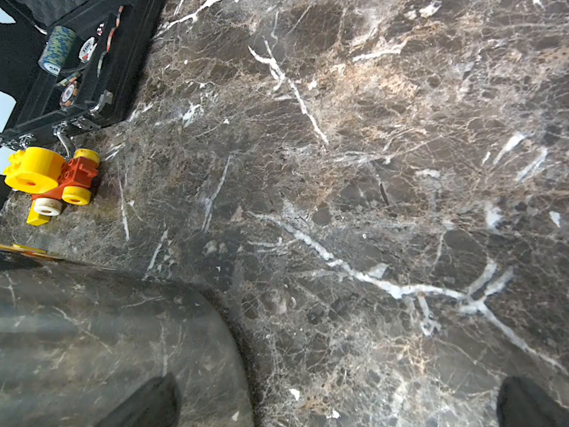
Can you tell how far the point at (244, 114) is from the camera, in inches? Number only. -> 13.0
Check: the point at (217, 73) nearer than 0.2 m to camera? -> Nope.
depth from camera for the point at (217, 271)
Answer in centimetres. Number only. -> 29.0
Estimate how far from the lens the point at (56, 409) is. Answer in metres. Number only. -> 0.155
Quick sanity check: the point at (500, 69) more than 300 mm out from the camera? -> Nope.
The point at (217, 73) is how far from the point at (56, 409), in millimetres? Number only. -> 315
